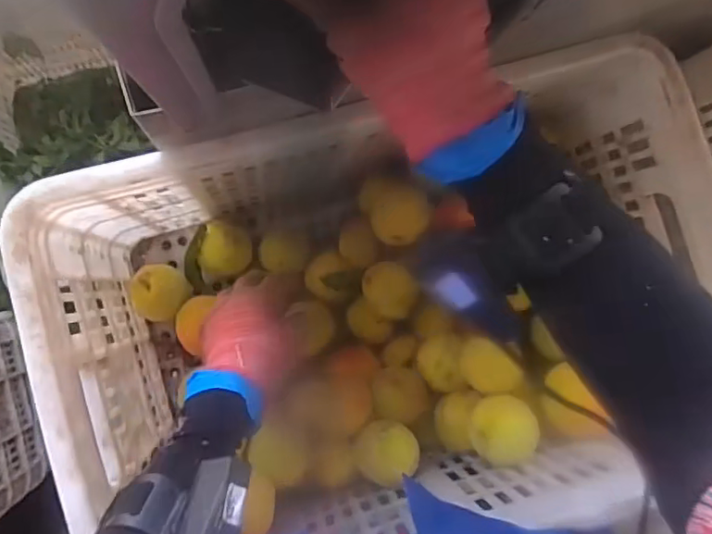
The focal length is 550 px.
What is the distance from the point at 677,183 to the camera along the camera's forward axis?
0.469 meters

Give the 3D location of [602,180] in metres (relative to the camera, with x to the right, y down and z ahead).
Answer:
(0.242, -0.087, 0.555)

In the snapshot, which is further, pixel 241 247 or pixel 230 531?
pixel 241 247

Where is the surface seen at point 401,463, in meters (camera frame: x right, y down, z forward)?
(0.040, 0.180, 0.522)

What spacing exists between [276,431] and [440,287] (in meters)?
0.317

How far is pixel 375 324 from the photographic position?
24.30 inches

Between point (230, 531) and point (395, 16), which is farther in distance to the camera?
point (230, 531)

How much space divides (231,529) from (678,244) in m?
0.429

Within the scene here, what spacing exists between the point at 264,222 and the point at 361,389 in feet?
0.730

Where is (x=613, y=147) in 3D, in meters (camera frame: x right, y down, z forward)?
(0.244, -0.115, 0.534)

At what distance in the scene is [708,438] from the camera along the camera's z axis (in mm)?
297

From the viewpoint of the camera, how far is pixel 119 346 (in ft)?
1.617

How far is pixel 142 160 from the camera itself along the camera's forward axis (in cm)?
37.7

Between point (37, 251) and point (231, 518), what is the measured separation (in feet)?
0.725

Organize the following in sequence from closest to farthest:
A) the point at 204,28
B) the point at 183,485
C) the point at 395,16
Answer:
the point at 395,16, the point at 204,28, the point at 183,485

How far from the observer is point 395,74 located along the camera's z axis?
0.257 meters

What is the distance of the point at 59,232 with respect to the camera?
41.5cm

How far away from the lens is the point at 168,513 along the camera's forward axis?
340mm

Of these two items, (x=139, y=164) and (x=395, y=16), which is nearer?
(x=395, y=16)

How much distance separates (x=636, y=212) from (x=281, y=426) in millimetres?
392

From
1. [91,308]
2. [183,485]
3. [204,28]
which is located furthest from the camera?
[91,308]

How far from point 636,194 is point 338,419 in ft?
1.180

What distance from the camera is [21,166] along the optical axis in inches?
43.30
